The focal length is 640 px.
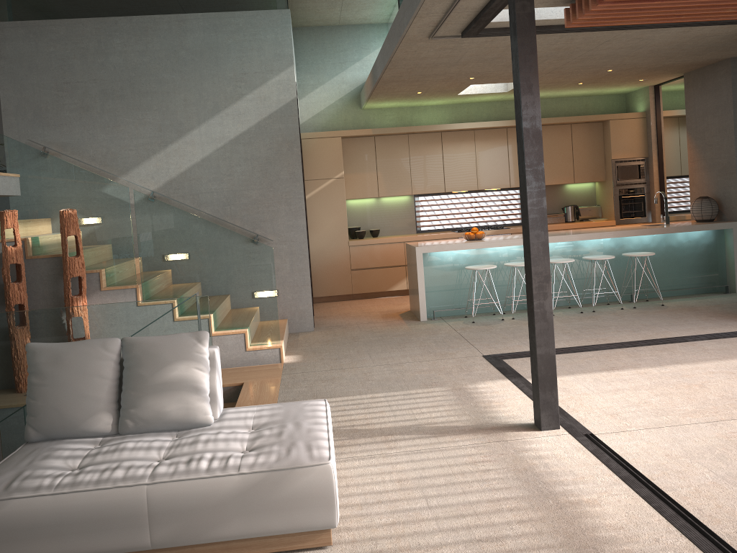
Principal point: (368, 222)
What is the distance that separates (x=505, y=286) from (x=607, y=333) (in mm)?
1726

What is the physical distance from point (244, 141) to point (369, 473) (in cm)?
477

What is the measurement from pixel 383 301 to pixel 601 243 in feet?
10.3

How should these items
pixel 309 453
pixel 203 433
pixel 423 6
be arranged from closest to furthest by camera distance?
pixel 309 453 → pixel 203 433 → pixel 423 6

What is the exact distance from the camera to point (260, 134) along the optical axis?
7.43m

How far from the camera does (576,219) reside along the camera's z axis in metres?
10.6

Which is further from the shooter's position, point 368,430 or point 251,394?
point 251,394

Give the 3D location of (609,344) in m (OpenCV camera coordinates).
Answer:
(2.24, 1.13, 5.93)

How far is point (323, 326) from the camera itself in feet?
25.5

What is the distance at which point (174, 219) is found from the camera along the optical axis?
6072 mm

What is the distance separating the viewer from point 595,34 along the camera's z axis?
6.16 m

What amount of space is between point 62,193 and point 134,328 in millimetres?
2597

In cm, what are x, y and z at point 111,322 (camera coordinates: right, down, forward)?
(-161, 62, 398)

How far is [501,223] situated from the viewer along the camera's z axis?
10.6 m

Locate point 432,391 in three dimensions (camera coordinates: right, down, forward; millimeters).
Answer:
(497, 1298, 4909)

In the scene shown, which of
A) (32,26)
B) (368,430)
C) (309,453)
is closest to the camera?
(309,453)

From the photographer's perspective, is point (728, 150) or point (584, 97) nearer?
point (728, 150)

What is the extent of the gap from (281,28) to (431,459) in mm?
5403

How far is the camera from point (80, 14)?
7.22 metres

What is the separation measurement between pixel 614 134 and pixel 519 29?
675 centimetres

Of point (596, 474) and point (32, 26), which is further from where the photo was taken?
point (32, 26)

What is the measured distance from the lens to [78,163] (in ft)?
23.8

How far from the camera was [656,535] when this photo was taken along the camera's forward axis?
8.89 ft
